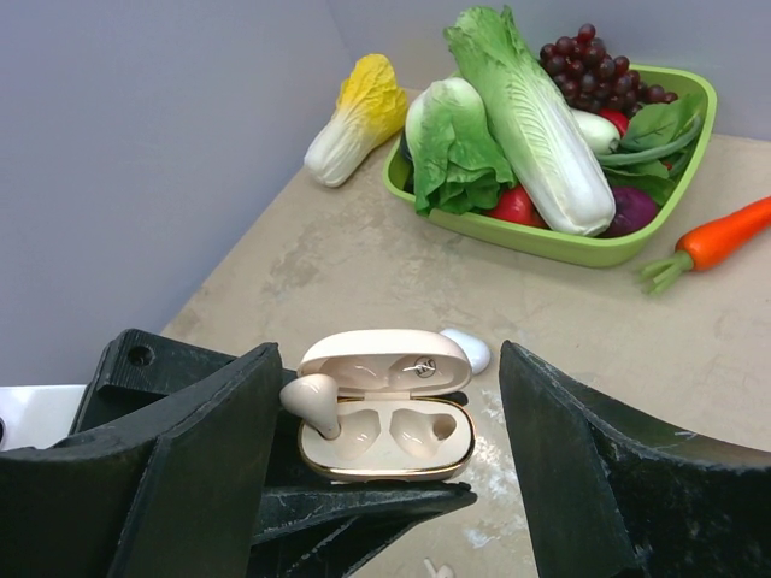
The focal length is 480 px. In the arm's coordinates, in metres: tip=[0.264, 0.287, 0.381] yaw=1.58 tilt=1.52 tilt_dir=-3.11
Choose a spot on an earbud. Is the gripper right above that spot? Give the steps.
Earbud: at (309, 396)
Where the gripper would land: (390, 353)
Gap right in the image: about -0.021 m
Gap up in the image: about -0.017 m
Image right, in the arm's axes = (cos(yaw), sin(yaw)) = (cos(1.58), sin(1.58)) = (-0.009, 1.000)
Image up, in the arm's axes = (-sin(yaw), cos(yaw)) = (-1.000, -0.009)
Move = gap right * image right + gap up * image up = -0.021 * (-0.009, 1.000) + (-0.017) * (-1.000, -0.009) = (0.017, -0.021) m
Target = tip + move = (0.264, 0.287) + (0.017, -0.021) = (0.281, 0.266) m
Length of the move = sqrt(0.017^2 + (-0.021)^2) = 0.027 m
Lined up (within 0.02 m)? 0.027 >= 0.02, so no
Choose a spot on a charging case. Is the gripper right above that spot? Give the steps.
Charging case: at (400, 434)
Where the gripper would land: (390, 353)
Gap right in the image: about -0.001 m
Gap up in the image: about -0.023 m
Image right, in the arm's axes = (cos(yaw), sin(yaw)) = (cos(1.58), sin(1.58)) = (-0.009, 1.000)
Image up, in the arm's axes = (-sin(yaw), cos(yaw)) = (-1.000, -0.009)
Move = gap right * image right + gap up * image up = -0.001 * (-0.009, 1.000) + (-0.023) * (-1.000, -0.009) = (0.023, -0.001) m
Target = tip + move = (0.264, 0.287) + (0.023, -0.001) = (0.287, 0.286) m
Length of the move = sqrt(0.023^2 + (-0.001)^2) = 0.023 m
Lined up (within 0.02 m)? 0.023 >= 0.02, so no
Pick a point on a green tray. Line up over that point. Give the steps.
Green tray: at (576, 249)
Where the gripper would land: (390, 353)
Gap right in the image: about 0.102 m
Gap up in the image: about 0.264 m
Image right, in the arm's axes = (cos(yaw), sin(yaw)) = (cos(1.58), sin(1.58)) = (-0.009, 1.000)
Image up, in the arm's axes = (-sin(yaw), cos(yaw)) = (-1.000, -0.009)
Move = gap right * image right + gap up * image up = 0.102 * (-0.009, 1.000) + 0.264 * (-1.000, -0.009) = (-0.265, 0.100) m
Target = tip + move = (0.264, 0.287) + (-0.265, 0.100) = (-0.001, 0.387) m
Length of the move = sqrt((-0.265)^2 + 0.100^2) = 0.283 m
Lined up already (within 0.02 m)? 0.283 >= 0.02, so no
